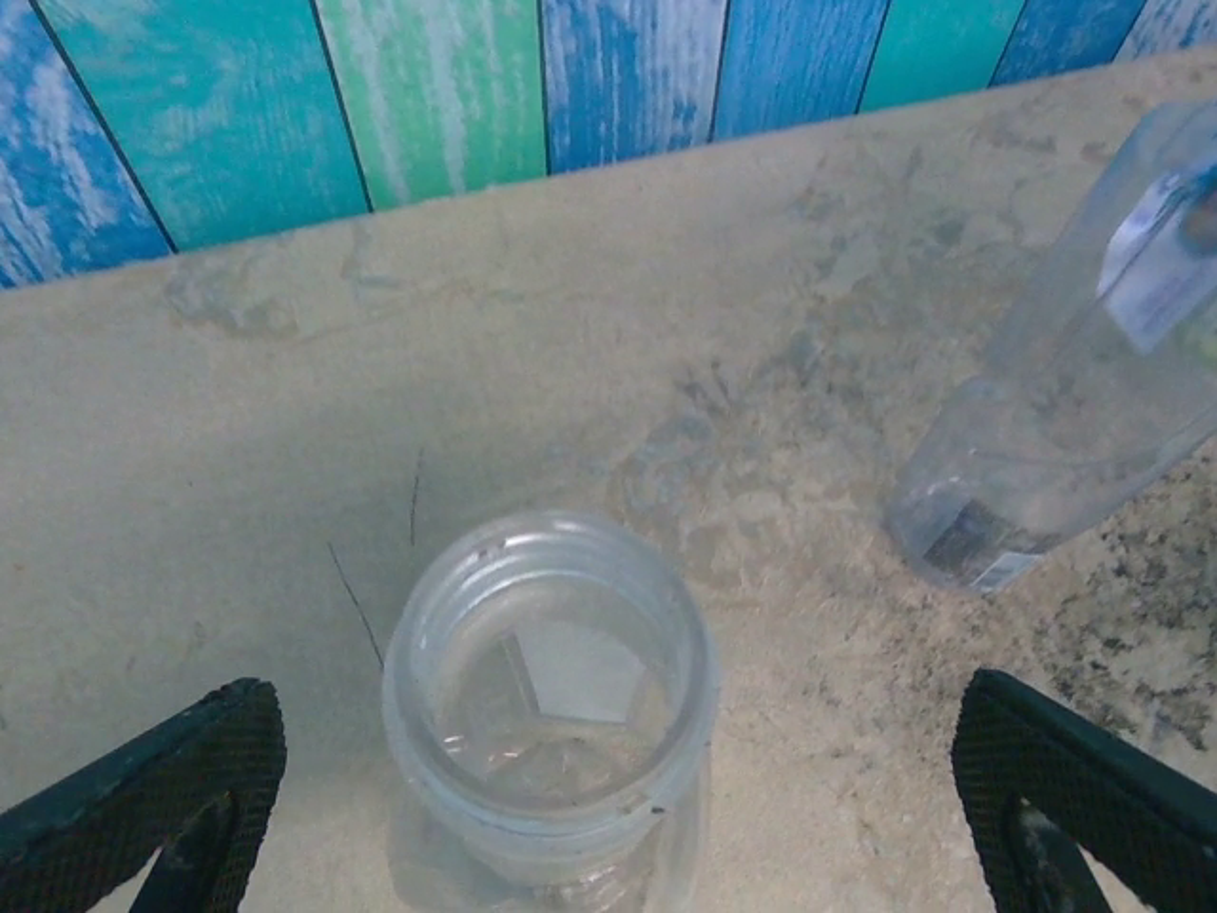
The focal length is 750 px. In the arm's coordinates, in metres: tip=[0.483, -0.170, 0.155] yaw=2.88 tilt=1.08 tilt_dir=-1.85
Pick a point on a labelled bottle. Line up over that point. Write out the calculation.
Labelled bottle: at (1092, 394)
Spot straight below the gripper: (599, 856)
Error right in the picture ≈ 0.114 m
Error up in the picture ≈ 0.084 m
Picture right, in the arm's axes = (cos(yaw), sin(yaw)) = (cos(2.88), sin(2.88)) = (-0.966, 0.259)
Picture up, in the arm's axes = (-sin(yaw), cos(yaw)) = (-0.259, -0.966)
Move = error right · picture right + error up · picture up = 0.114 · (-0.966, 0.259) + 0.084 · (-0.259, -0.966) = (-0.132, -0.052) m
New position = tip + move = (0.483, -0.170) + (-0.132, -0.052) = (0.351, -0.222) m
Distance to move = √((-0.132)² + (-0.052)²) = 0.142 m
Lined up before the move (within 0.02 m)? 0.142 ≥ 0.02, so no
